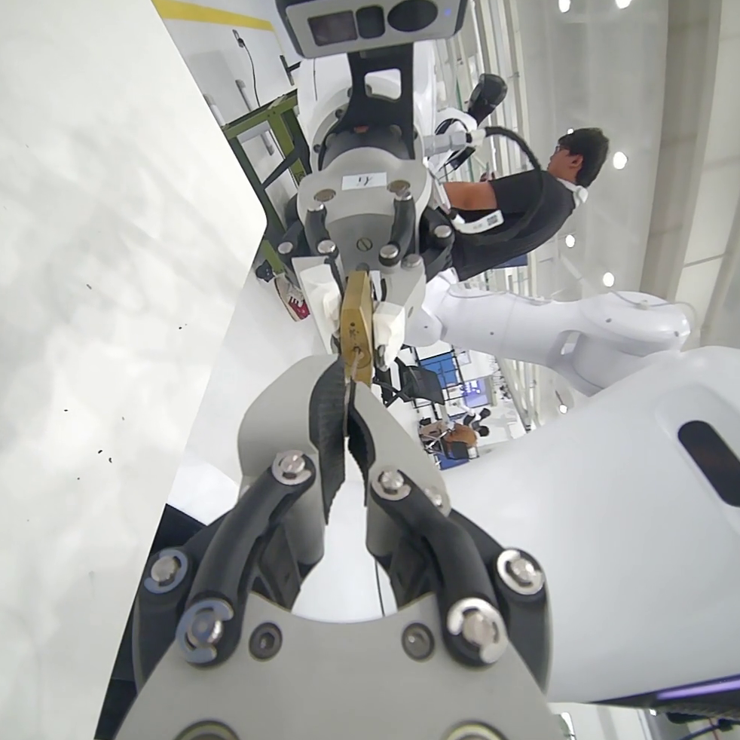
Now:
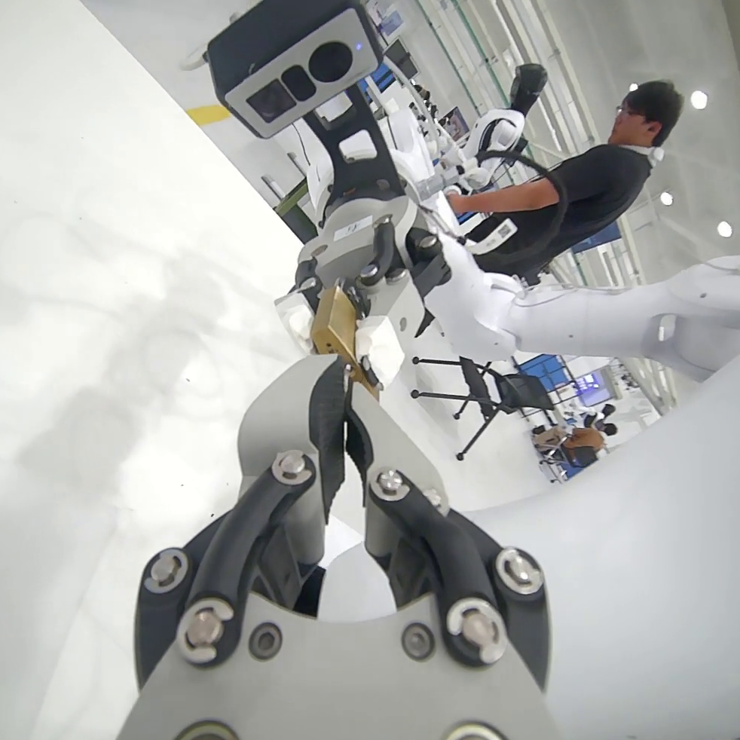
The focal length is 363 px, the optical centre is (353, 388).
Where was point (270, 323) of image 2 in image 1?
[204, 251]
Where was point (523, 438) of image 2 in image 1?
[412, 427]
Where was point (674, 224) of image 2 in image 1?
[569, 265]
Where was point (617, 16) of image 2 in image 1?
[575, 59]
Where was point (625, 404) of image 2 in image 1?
[498, 411]
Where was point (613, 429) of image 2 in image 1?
[485, 431]
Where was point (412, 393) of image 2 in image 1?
hidden
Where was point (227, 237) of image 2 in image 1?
[164, 138]
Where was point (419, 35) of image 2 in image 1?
hidden
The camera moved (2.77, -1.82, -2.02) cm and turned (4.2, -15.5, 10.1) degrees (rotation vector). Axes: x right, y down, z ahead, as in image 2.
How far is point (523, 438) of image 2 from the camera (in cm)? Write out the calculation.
Match in image 1: (412, 427)
Lens distortion: small
Corrected for the turn = (412, 427) rotated by (-4.2, 15.5, -10.1) degrees = (530, 438)
Disparity in x = 530 - 523 = 7 px, too small to triangulate
Depth by eye ~ 467.3 cm
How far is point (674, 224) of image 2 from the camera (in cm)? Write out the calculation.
Match in image 1: (569, 265)
Lens distortion: too large to triangulate
Depth by eye ~ 438.7 cm
